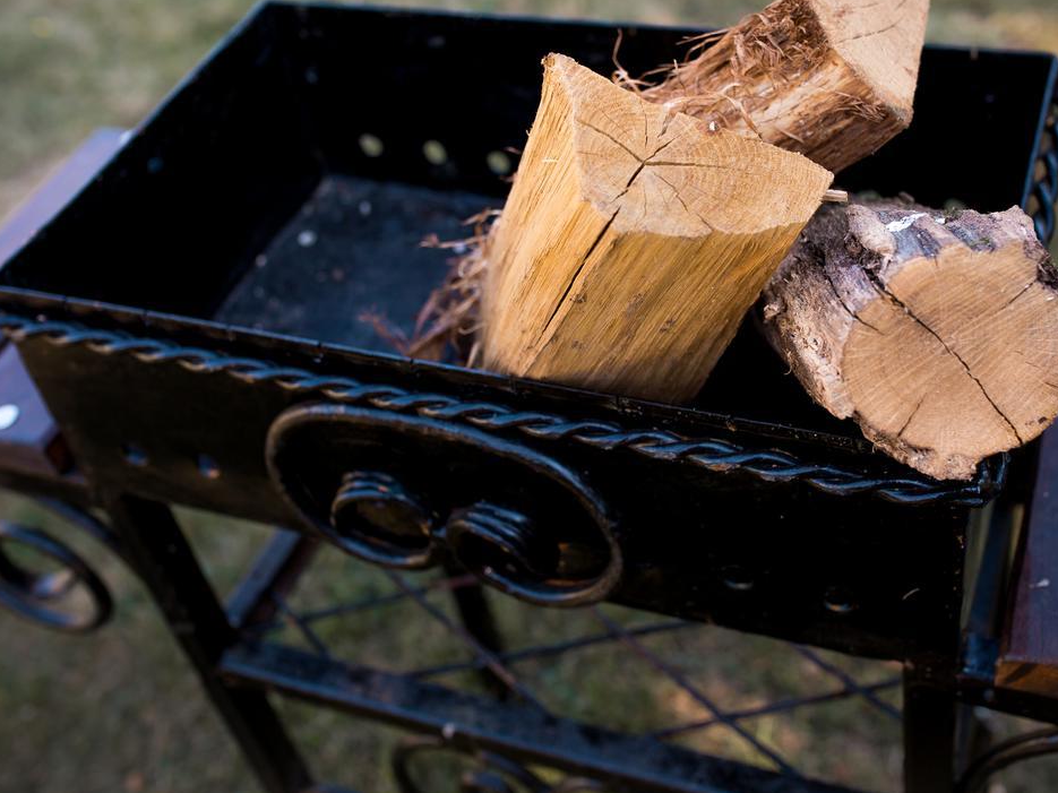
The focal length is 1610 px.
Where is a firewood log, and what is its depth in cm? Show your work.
Position in the image: (633, 240)
Opposite edges: (488, 368), (742, 136)
Apparent size = √((742 - 488)² + (368 - 136)²) = 344 px
Physical size ≈ 15.6 cm
Depth = focal length · physical size / apparent size = 1610 · 15.6 / 344 = 73.0 cm
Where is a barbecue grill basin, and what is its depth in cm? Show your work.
Position in the image: (448, 454)
Opposite edges: (31, 244), (1005, 462)
Apparent size = √((1005 - 31)² + (462 - 244)²) = 998 px
Physical size ≈ 54.7 cm
Depth = focal length · physical size / apparent size = 1610 · 54.7 / 998 = 88.2 cm
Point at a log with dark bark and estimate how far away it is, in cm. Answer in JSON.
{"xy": [926, 330], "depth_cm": 69.4}
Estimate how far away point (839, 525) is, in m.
0.766
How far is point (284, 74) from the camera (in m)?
1.161
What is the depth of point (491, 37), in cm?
107.9
